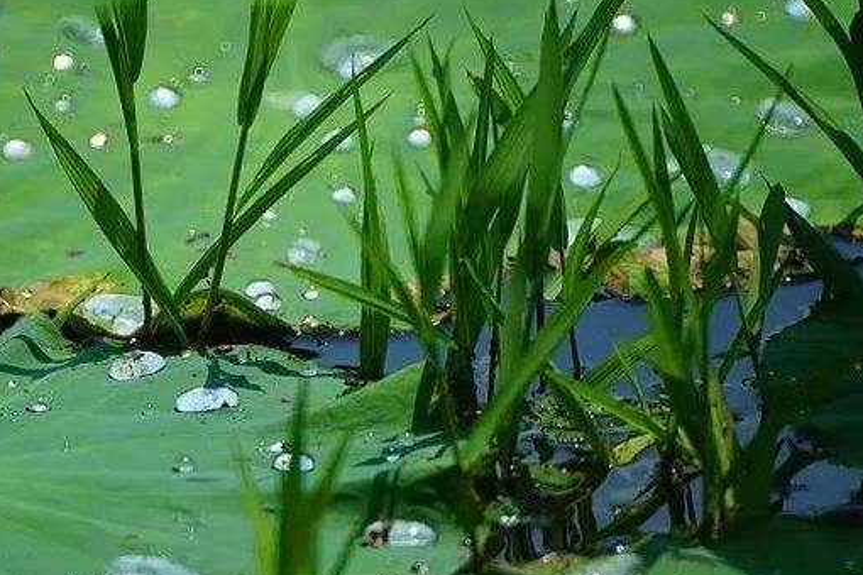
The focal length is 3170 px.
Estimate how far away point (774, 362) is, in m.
1.534
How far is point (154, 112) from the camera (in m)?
1.796
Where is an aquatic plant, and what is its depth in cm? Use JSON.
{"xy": [694, 298], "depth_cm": 149.1}
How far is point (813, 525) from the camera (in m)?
1.396
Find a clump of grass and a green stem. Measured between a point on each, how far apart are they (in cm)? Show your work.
Clump of grass: at (498, 232), depth ≈ 152.6 cm
Green stem: at (137, 193), depth ≈ 161.7 cm
Difference in the image plane ≈ 17.9 cm
Depth difference = 161.7 − 152.6 = 9.1 cm
Straight-line distance = √(difference in the image plane² + depth difference²) = √(17.9² + 9.1²) = 20.1 cm
